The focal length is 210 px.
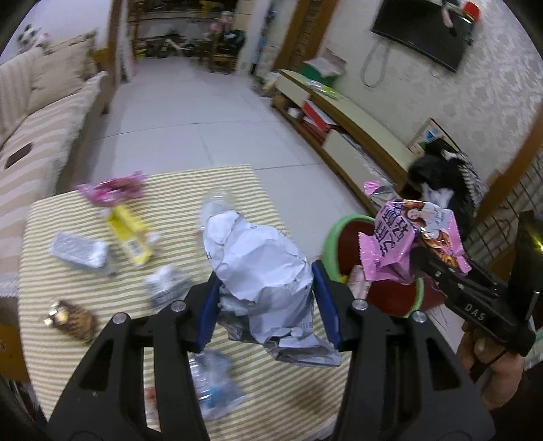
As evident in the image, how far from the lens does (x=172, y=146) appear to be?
1130 millimetres

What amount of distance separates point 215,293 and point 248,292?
1.6 cm

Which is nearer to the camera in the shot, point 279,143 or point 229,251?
point 229,251

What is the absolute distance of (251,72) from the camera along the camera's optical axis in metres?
2.558

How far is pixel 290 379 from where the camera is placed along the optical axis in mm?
213

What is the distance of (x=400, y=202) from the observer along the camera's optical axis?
192 millimetres

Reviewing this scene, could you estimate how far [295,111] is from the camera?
1.576 m

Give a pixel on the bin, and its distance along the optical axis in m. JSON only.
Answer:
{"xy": [331, 237], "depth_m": 0.354}

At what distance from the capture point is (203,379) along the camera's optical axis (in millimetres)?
156

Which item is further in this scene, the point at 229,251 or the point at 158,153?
the point at 158,153

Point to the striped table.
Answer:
(59, 360)

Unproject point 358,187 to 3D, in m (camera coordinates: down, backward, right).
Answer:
(-0.160, -1.206, 0.544)

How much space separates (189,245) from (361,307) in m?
0.283

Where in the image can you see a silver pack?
(78, 253)

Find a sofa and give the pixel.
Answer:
(30, 129)

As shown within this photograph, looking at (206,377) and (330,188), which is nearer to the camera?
(206,377)

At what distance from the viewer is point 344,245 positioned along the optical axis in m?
0.465

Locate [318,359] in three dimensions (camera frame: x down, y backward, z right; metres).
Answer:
(0.080, -0.091, 0.027)

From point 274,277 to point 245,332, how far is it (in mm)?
38

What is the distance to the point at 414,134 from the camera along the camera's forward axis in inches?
43.43

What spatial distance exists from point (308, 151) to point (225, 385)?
1.491m

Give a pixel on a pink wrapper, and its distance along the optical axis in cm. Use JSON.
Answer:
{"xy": [112, 189], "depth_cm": 26.0}

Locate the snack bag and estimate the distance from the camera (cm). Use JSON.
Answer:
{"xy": [393, 244], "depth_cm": 16.9}
